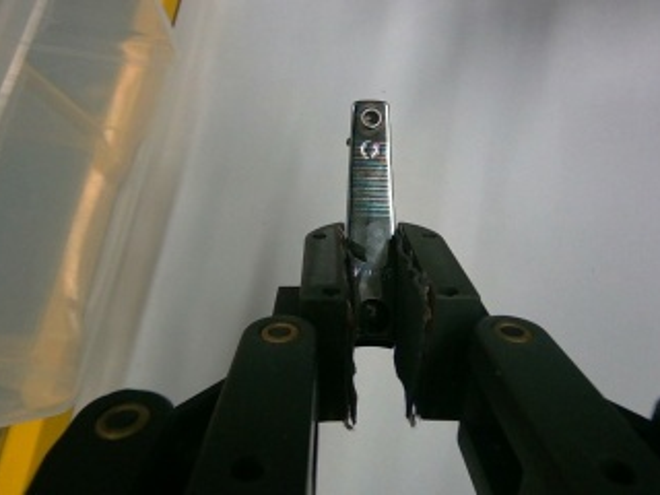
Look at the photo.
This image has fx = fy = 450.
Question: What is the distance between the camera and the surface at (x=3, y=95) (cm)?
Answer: 16.7 cm.

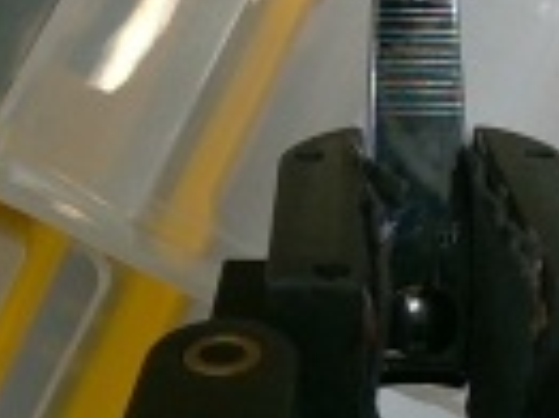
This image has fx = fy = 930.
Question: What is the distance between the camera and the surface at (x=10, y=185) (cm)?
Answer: 12.6 cm.

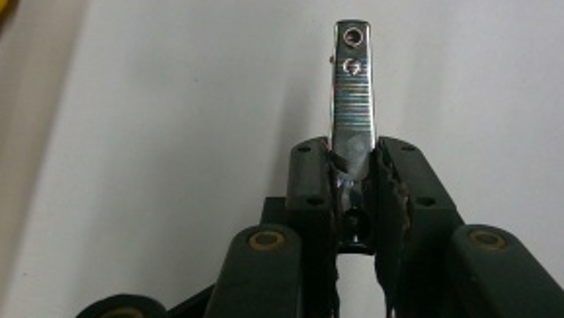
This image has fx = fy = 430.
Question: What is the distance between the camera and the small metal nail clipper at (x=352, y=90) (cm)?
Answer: 9.2 cm.

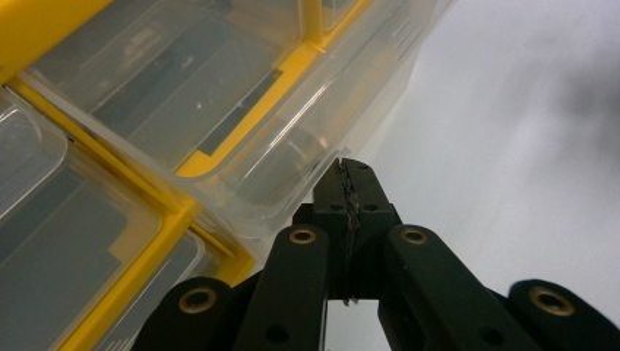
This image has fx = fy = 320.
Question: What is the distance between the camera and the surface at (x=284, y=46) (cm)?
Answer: 18.3 cm.

